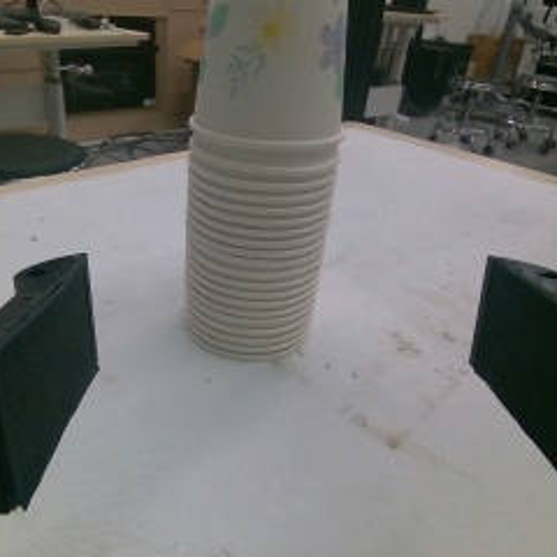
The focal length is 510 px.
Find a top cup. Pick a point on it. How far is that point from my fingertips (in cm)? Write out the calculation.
Where the fingertips would meet: at (282, 311), depth ≈ 11.4 cm
Top cup: at (270, 75), depth ≈ 19.9 cm
Forward = object depth - fingertip depth = 19.9 - 11.4 = 8.5 cm
Right of the fingertips ≈ 0.3 cm
Down from the fingertips ≈ -8.7 cm
Straight-line distance = sqrt(forward^2 + right^2 + down^2) = sqrt(8.5^2 + 0.3^2 + (-8.7)^2) = 12.2 cm
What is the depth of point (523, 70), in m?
4.239
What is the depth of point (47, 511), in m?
0.181
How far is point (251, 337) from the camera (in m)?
0.254
